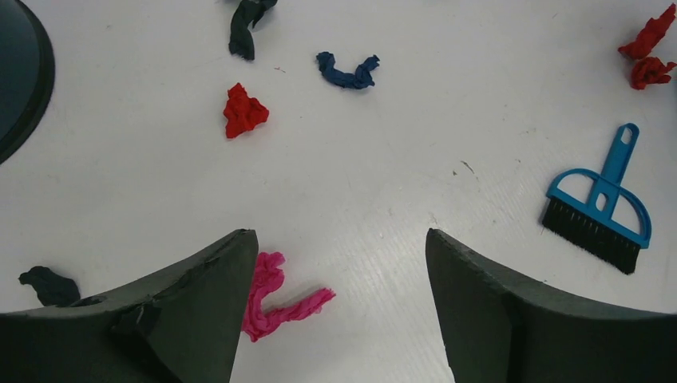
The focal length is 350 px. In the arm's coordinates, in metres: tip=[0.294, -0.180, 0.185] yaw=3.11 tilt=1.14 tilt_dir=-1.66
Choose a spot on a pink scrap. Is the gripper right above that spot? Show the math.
Pink scrap: at (259, 319)
Going straight down, the gripper lands at: (322, 263)
Offset right in the picture ~ -0.051 m
Offset up in the picture ~ -0.047 m
Picture right, in the arm's axes = (cos(yaw), sin(yaw)) = (cos(3.11), sin(3.11)) = (-1.000, 0.032)
Picture up, in the arm's axes = (-sin(yaw), cos(yaw)) = (-0.032, -1.000)
Move = offset right * picture right + offset up * picture up = -0.051 * (-1.000, 0.032) + (-0.047) * (-0.032, -1.000) = (0.053, 0.045) m
Goal = tip + move = (0.294, -0.180) + (0.053, 0.045) = (0.347, -0.135) m
Length of the move = sqrt(0.053**2 + 0.045**2) = 0.070 m
Lined up (within 0.02 m)? 0.070 >= 0.02, so no
